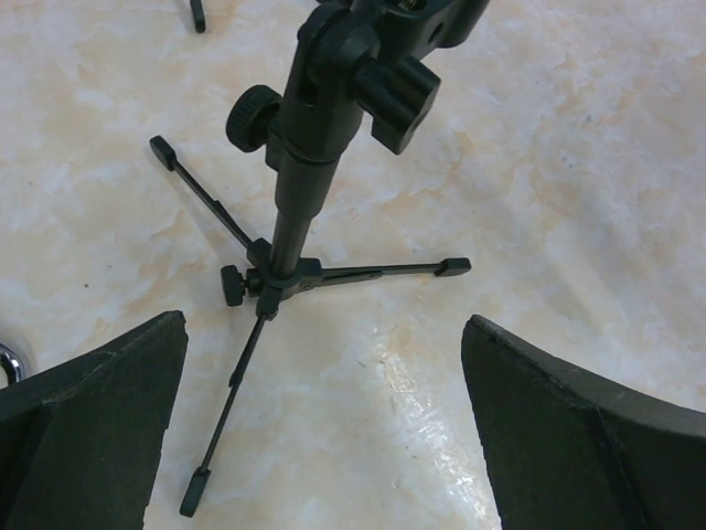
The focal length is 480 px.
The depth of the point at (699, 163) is 40.5 cm.
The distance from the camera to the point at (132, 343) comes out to 11.0 cm.
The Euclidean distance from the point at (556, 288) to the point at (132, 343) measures 29.0 cm.
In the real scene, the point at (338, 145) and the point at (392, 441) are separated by 19.1 cm, point to point.
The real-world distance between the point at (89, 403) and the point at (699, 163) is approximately 47.2 cm.
